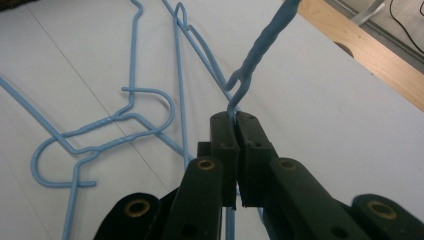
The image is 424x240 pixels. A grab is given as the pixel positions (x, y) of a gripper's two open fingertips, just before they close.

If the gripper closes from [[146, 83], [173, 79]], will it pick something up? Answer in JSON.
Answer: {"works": false, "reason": "misses"}

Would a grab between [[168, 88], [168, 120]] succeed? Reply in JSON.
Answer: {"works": false, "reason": "slips"}

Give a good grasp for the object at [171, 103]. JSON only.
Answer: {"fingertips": [[153, 109], [183, 101]]}

